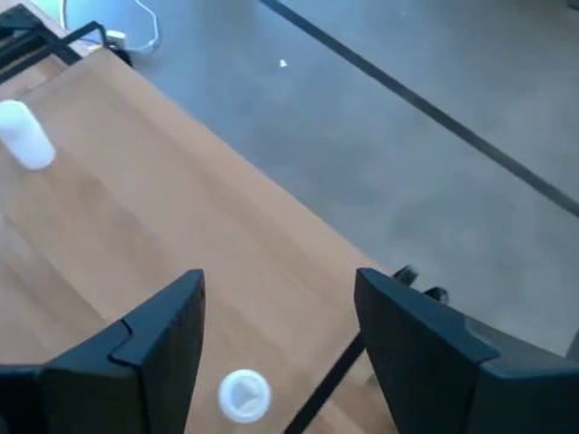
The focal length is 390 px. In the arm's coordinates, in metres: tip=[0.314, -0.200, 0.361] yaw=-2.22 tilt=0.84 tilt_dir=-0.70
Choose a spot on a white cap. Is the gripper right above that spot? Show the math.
White cap: at (245, 389)
Going straight down, the gripper lands at: (248, 372)
Offset right in the picture ≈ -0.005 m
Offset up in the picture ≈ -0.017 m
Picture right, in the arm's axes = (cos(yaw), sin(yaw)) = (cos(-2.22), sin(-2.22)) = (-0.605, -0.797)
Picture up, in the arm's axes = (-sin(yaw), cos(yaw)) = (0.797, -0.605)
Move = offset right · picture right + offset up · picture up = -0.005 · (-0.605, -0.797) + (-0.017) · (0.797, -0.605) = (-0.011, 0.014) m
New position = tip + move = (0.314, -0.200) + (-0.011, 0.014) = (0.303, -0.186) m
Length of the move = √((-0.011)² + 0.014²) = 0.018 m
Lined up (within 0.02 m)? 0.018 < 0.02, so yes
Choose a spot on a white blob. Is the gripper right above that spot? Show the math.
White blob: at (15, 124)
Going straight down, the gripper lands at: (248, 372)
Offset right in the picture ≈ -0.195 m
Offset up in the picture ≈ 0.179 m
Picture right, in the arm's axes = (cos(yaw), sin(yaw)) = (cos(-2.22), sin(-2.22)) = (-0.605, -0.797)
Picture up, in the arm's axes = (-sin(yaw), cos(yaw)) = (0.797, -0.605)
Move = offset right · picture right + offset up · picture up = -0.195 · (-0.605, -0.797) + 0.179 · (0.797, -0.605) = (0.261, 0.047) m
New position = tip + move = (0.314, -0.200) + (0.261, 0.047) = (0.575, -0.153) m
Length of the move = √(0.261² + 0.047²) = 0.265 m
Lined up (within 0.02 m)? 0.265 ≥ 0.02, so no
